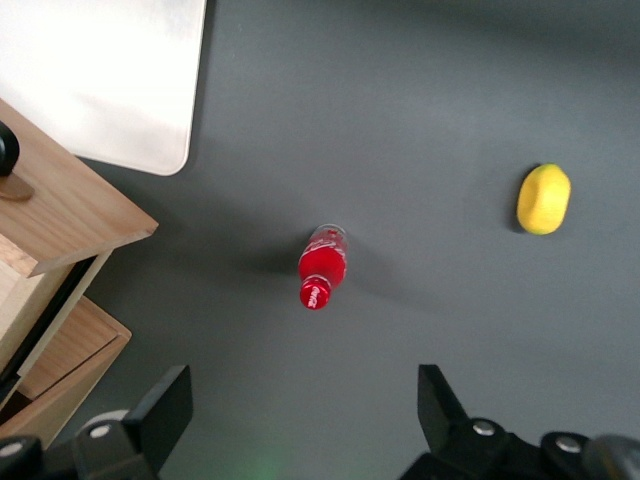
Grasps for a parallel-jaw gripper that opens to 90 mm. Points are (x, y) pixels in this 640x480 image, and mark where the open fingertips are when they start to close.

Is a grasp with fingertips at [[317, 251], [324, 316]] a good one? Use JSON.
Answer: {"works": true}

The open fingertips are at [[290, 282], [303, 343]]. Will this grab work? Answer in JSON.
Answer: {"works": false, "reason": "slips"}

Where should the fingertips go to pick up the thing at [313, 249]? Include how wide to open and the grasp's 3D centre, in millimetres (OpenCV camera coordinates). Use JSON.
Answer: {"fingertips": [[294, 293], [343, 287]], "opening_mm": 49, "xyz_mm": [-6, 49, 380]}

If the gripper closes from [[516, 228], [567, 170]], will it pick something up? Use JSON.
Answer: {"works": true}

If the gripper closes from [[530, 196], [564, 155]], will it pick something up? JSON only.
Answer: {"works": false, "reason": "finger_hits_object"}

